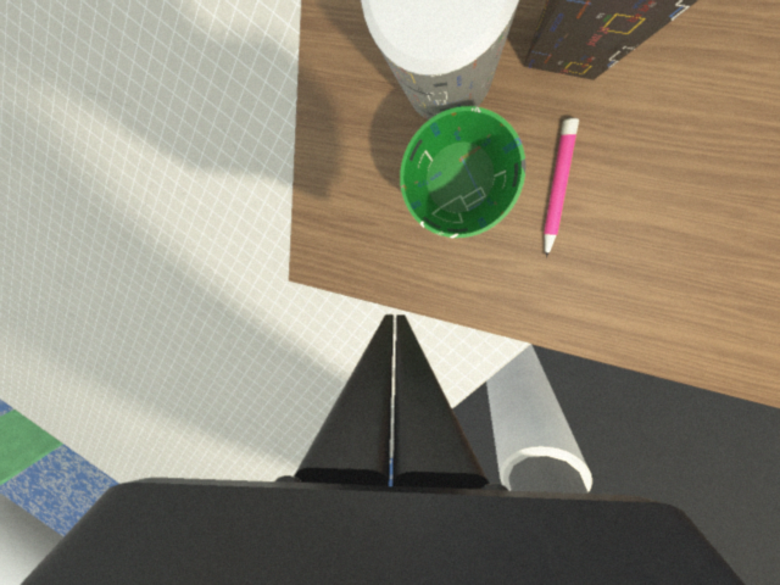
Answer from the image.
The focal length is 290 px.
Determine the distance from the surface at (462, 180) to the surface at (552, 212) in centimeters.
7.6 cm

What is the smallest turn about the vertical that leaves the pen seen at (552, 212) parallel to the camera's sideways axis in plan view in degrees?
89°

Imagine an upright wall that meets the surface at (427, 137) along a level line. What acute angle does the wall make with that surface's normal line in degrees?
84°

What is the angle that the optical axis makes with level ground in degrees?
66°

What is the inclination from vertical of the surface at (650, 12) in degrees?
0°

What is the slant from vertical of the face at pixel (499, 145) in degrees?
7°

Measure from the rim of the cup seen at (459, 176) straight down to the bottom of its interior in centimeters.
6.8 cm

